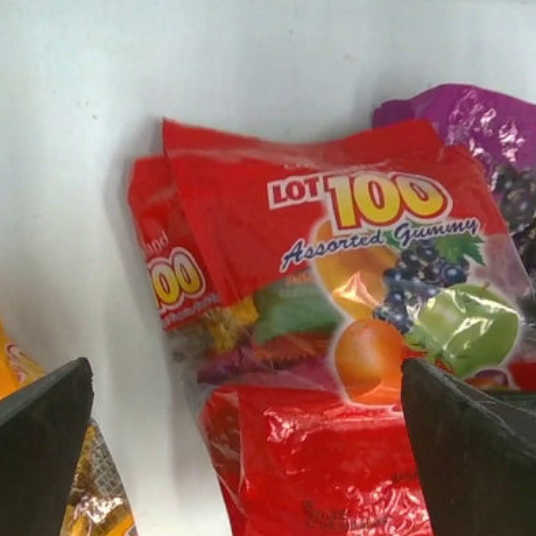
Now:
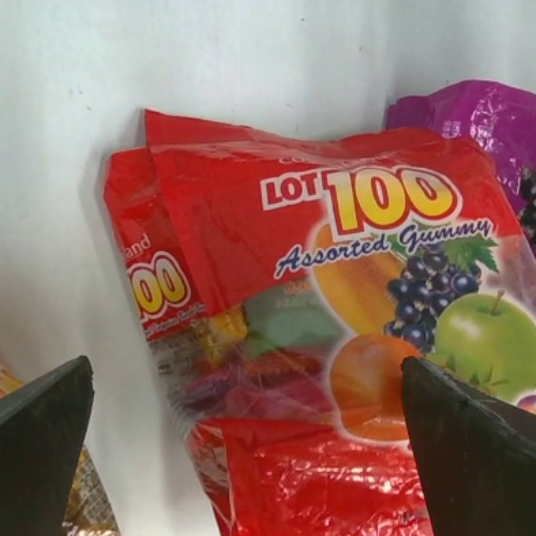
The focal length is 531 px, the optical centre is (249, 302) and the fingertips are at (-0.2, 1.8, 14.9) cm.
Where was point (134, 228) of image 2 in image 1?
[153, 226]
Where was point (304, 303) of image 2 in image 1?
[305, 293]
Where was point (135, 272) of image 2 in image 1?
[155, 266]
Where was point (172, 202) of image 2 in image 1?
[188, 203]
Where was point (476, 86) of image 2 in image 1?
[453, 89]
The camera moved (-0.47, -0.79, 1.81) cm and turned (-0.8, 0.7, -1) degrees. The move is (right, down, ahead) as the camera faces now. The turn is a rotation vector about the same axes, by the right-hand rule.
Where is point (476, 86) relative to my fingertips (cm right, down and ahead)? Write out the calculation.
Match in image 1: (453, 89)
Lens distortion: small
Corrected for the turn = (453, 89) rotated by (0.8, -0.7, 1) degrees = (450, 85)
Parallax in x = 450 - 476 = -26 px
Pixels from centre = 450 - 249 = 201 px
Depth = (focal length × move right - pixels from centre × move ahead) / parallax = (531 × (-0.47) - 201 × 1.81) / (-26) = (-249.57 - 363.81) / (-26) = -613.38 / (-26) = 23.6 cm
Right of the camera = (x - centre x) × depth / focal length = (476 - 249) × 23.6 / 531 = 10.1 cm
Down from the camera = (y - centre y) × depth / focal length = (86 - 302) × 23.6 / 531 = -9.6 cm
Offset = (right, down, depth) - fingertips = (10.1, -9.6, 23.6) - (-0.2, 1.8, 14.9) = (10.3, -11.4, 8.7) cm
Is that point where the fingertips would close? no
